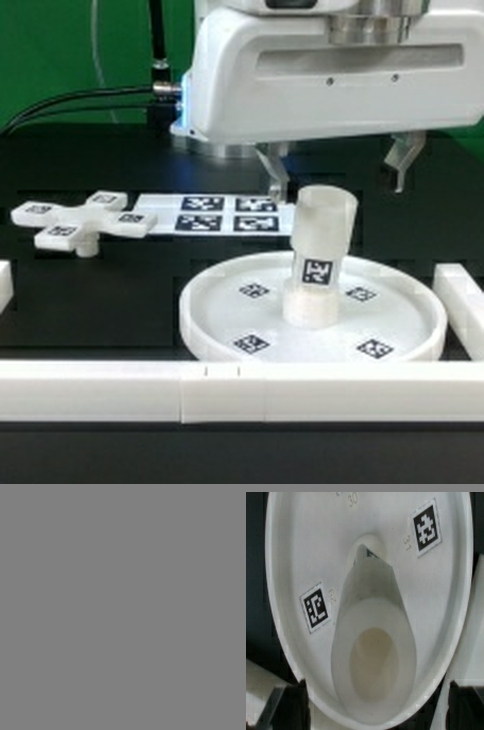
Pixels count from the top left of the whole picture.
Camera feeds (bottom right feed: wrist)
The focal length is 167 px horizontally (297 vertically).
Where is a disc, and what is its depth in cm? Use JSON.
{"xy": [310, 534], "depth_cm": 17.0}
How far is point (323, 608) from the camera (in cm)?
18.1
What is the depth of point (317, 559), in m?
0.17
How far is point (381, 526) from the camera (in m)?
0.17
